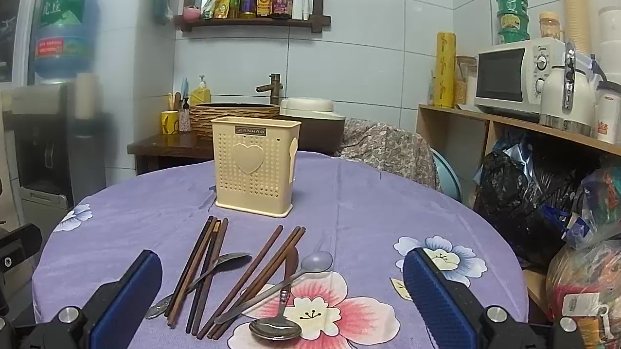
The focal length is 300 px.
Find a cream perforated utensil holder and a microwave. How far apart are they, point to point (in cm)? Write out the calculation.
Cream perforated utensil holder: pixel (256, 151), depth ≈ 47.5 cm
Microwave: pixel (512, 72), depth ≈ 75.1 cm
Gap across the image ≈ 87.6 cm
Depth gap = 75.1 - 47.5 = 27.6 cm
Distance = √(gap across the image² + depth gap²) = √(87.6² + 27.6²) = 91.8 cm
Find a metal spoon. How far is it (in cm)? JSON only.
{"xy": [161, 306], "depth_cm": 25.8}
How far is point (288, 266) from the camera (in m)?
0.344
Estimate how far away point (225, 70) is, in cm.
142.0
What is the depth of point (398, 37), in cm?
133.5
